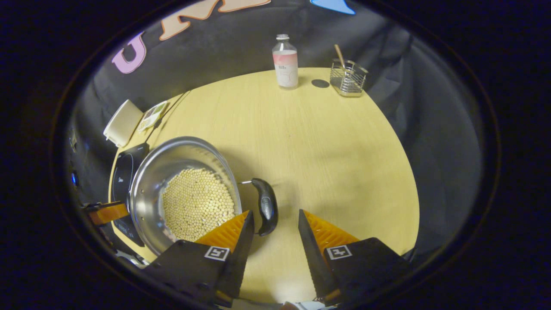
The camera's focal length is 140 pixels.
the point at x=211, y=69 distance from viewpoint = 36 cm
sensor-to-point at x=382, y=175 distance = 21 cm
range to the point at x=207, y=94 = 40 cm
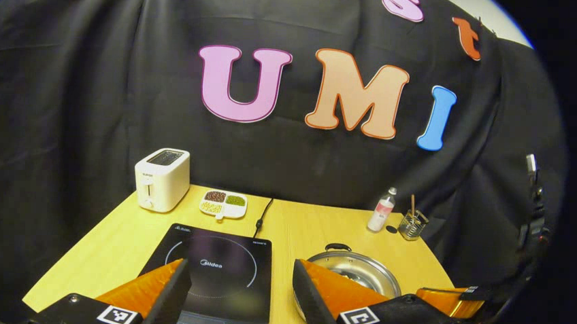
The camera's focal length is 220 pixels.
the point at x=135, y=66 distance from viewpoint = 57 cm
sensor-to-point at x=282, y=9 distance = 57 cm
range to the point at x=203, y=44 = 58 cm
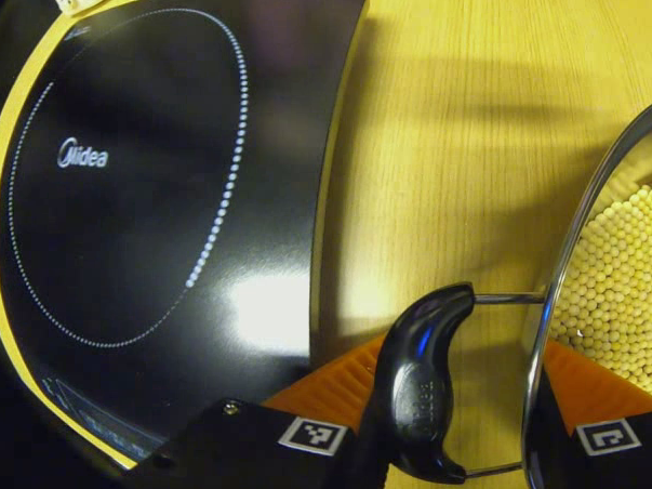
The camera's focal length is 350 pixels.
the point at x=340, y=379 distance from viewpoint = 11 cm
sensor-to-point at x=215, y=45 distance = 12 cm
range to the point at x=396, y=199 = 16 cm
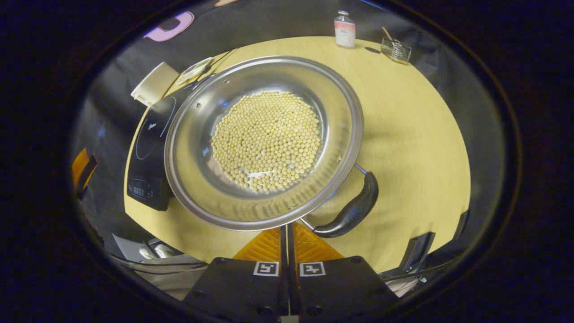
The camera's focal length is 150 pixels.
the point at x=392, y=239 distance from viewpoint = 14 cm
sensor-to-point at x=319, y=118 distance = 20 cm
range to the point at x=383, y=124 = 19 cm
